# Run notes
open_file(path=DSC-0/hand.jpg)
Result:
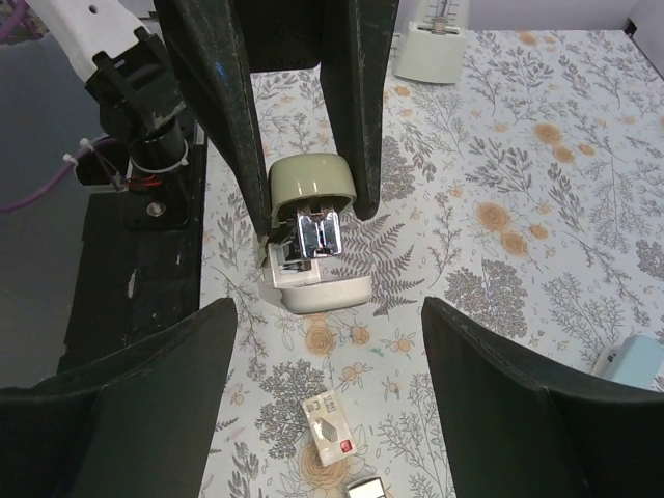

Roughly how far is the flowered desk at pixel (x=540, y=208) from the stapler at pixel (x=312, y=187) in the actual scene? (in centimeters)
About 45.3 cm.
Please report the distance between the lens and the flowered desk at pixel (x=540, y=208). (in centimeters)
About 49.4 cm.
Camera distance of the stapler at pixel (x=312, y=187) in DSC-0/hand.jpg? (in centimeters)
About 12.5 cm.
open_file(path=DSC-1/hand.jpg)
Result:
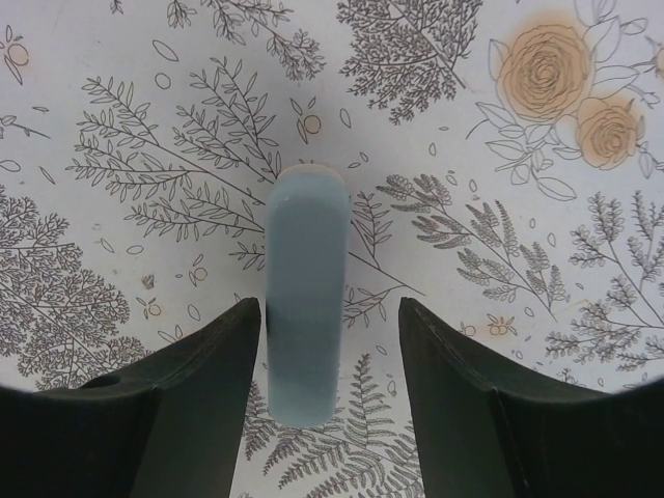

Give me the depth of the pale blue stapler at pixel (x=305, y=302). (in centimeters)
About 14.3 cm.
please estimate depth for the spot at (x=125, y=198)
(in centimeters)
About 17.4 cm.
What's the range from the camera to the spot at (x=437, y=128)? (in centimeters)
About 17.4 cm.
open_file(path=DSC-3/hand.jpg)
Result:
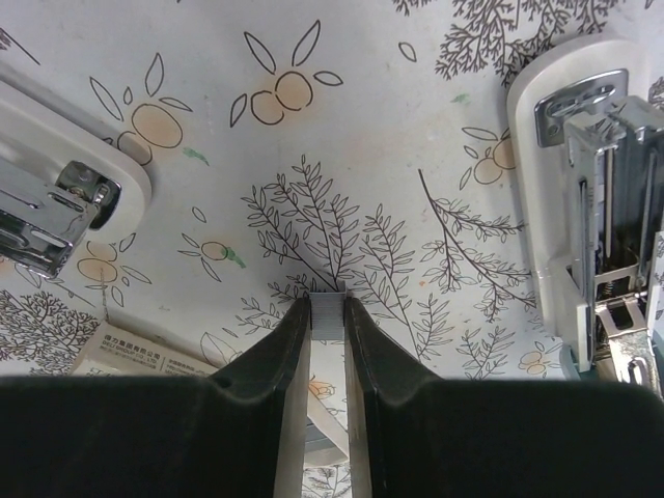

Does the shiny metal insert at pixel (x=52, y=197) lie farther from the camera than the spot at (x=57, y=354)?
No.
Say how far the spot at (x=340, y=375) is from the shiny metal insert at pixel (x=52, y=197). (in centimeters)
About 13.1 cm.
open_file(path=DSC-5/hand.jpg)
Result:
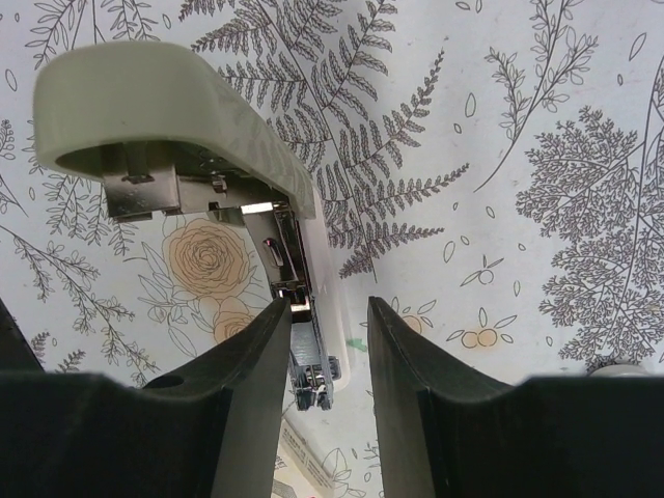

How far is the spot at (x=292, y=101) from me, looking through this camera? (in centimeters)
About 15.9 cm.
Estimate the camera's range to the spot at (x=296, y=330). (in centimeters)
About 16.6 cm.
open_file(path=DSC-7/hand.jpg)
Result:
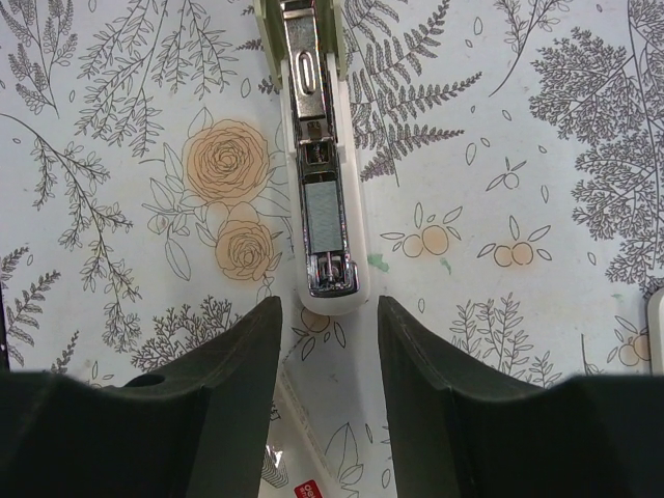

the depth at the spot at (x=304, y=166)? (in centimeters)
About 15.4 cm.
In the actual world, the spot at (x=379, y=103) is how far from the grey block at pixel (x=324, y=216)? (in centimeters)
About 6.5 cm.
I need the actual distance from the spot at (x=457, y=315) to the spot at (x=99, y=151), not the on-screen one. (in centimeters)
About 17.7 cm.
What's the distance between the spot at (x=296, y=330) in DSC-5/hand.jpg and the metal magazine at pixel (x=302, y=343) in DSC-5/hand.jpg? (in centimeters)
About 0.8 cm.
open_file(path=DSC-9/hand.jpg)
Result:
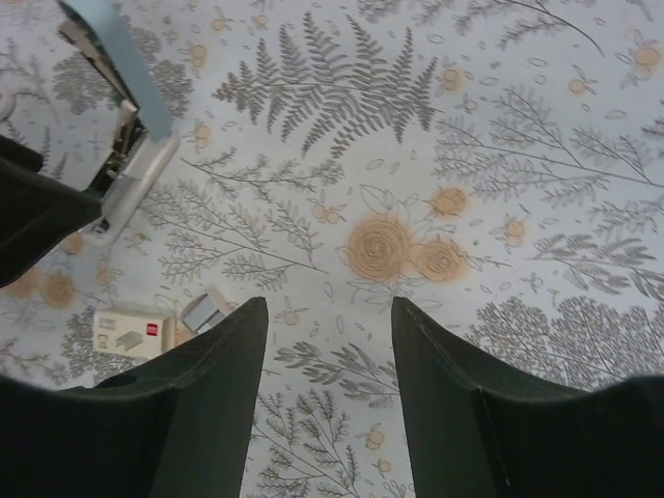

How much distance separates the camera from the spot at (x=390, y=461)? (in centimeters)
About 27.3 cm.
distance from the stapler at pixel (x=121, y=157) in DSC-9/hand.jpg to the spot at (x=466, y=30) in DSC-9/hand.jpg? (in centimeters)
About 24.6 cm.
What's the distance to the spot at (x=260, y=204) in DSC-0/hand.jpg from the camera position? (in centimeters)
About 12.7 cm.
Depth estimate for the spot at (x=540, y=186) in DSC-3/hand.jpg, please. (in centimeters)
About 11.0 cm.
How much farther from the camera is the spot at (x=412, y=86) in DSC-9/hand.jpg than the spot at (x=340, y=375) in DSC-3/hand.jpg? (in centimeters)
9.0 cm.
